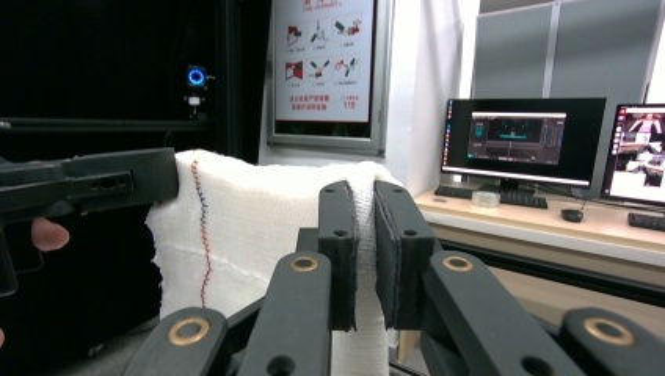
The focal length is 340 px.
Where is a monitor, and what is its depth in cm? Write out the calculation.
Position in the image: (518, 141)
Endpoints: (522, 100), (523, 183)
Span in the image = sqrt((523 - 522)^2 + (183 - 100)^2) = 83 px
Actual span: about 35.7 cm
Distance from the camera = focal length * actual span / span in the image = 340 * 35.7 / 83 = 146.2 cm
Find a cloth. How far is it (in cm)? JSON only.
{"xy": [225, 229], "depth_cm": 16.2}
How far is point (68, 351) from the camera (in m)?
1.37
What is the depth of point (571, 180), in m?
1.38
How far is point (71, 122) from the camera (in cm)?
104.0
